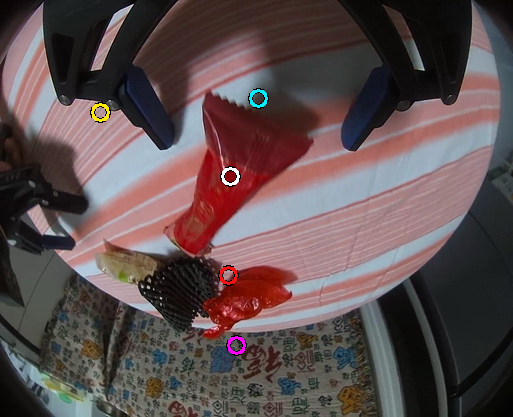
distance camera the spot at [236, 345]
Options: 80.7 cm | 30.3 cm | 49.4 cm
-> 49.4 cm
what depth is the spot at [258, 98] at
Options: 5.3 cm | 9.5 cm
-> 9.5 cm
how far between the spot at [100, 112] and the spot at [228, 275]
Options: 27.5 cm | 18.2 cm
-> 18.2 cm
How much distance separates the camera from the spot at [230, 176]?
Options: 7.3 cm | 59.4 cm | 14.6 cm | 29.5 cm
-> 7.3 cm
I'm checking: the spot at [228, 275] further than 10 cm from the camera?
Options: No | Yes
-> Yes
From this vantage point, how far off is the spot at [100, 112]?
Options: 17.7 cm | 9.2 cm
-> 9.2 cm
